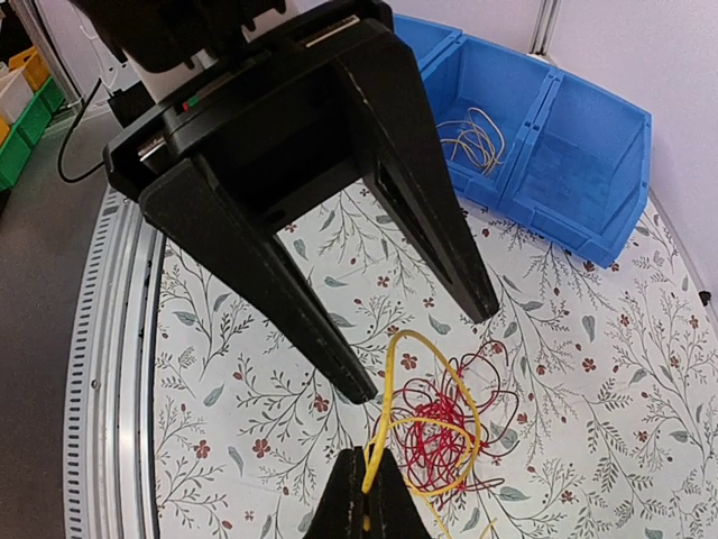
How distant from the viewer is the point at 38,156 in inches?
23.02

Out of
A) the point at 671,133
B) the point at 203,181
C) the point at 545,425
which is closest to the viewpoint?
the point at 203,181

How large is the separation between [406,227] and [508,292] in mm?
314

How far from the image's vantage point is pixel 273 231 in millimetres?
146

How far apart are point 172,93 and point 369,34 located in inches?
2.32

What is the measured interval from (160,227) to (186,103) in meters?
0.036

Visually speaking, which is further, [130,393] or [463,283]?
[130,393]

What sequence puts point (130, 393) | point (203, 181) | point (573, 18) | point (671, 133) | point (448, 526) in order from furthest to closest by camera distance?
1. point (573, 18)
2. point (671, 133)
3. point (130, 393)
4. point (448, 526)
5. point (203, 181)

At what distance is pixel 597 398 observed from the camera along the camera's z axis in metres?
0.337

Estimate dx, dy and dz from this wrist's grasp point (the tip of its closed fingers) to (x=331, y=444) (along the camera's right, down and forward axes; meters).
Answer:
(-0.029, 0.114, 0.240)

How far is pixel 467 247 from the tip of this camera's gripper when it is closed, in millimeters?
63

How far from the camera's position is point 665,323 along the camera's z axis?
1.213 ft

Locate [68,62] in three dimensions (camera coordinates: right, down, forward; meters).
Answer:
(-0.607, -0.425, 0.554)

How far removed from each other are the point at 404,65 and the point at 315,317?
0.068 metres

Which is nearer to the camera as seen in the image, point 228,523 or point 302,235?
point 228,523

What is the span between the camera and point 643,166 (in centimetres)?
35.0

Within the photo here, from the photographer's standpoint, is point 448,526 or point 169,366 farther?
point 169,366

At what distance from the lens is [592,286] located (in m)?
0.402

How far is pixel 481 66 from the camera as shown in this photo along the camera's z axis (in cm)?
51.0

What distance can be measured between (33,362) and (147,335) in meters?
0.197

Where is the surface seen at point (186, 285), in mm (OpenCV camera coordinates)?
(-206, 22, 422)

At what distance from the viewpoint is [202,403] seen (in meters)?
0.353

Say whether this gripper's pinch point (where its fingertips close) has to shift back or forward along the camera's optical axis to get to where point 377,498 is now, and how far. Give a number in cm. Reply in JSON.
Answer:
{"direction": "back", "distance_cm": 2.3}

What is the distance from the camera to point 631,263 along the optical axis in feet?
1.359

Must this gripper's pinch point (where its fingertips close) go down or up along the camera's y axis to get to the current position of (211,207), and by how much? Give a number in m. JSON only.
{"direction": "up", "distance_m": 0.067}

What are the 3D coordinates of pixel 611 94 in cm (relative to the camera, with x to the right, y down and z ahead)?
(35.4, -24.2, 42.1)
